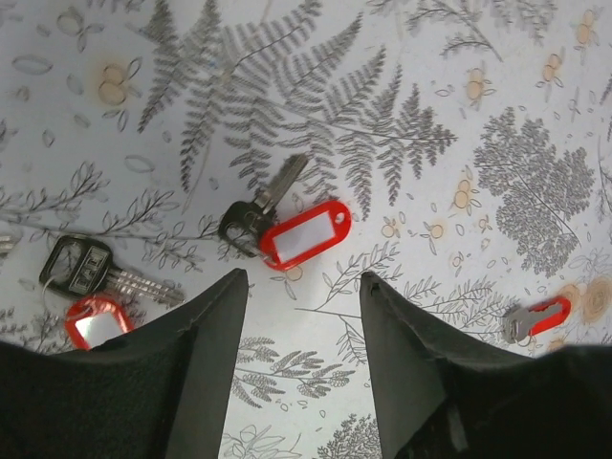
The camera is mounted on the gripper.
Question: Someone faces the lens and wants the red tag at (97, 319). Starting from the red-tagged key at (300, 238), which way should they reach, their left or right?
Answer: Right.

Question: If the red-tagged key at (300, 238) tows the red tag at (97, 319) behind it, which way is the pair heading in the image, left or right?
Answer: Right.

